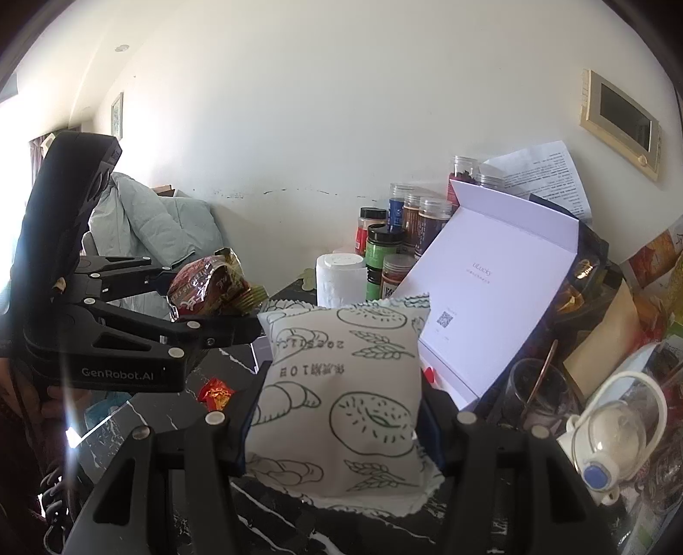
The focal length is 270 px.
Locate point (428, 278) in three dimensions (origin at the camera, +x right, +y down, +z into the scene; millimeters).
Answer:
(135, 0, 398)

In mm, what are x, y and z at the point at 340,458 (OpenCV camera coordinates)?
(0, 55, 68)

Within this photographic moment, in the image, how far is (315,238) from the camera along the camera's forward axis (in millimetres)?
738

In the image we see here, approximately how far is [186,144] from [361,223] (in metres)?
0.86

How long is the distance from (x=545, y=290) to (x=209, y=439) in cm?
35.3

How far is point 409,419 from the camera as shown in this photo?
0.07m

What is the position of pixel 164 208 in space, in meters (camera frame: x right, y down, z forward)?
(-0.611, -0.250, 0.753)

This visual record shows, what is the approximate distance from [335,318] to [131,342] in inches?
3.44

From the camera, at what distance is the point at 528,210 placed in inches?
10.94

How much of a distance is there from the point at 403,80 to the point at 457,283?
0.46 m

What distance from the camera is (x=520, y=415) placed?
0.20 m

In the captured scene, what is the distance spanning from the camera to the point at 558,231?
25.0 centimetres

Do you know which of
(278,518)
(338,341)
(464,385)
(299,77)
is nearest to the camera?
(338,341)

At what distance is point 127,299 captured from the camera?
1.950ft

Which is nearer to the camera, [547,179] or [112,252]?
[547,179]

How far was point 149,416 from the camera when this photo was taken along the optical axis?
266mm

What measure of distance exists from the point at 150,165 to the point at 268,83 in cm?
94.8

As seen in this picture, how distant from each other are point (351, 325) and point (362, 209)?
517 millimetres

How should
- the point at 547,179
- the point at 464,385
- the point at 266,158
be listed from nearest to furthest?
the point at 464,385 → the point at 547,179 → the point at 266,158

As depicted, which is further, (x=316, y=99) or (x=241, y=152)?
(x=241, y=152)

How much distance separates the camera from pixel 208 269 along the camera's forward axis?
14.6cm

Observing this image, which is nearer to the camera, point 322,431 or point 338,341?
point 322,431

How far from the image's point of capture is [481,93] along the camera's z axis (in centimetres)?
39.4
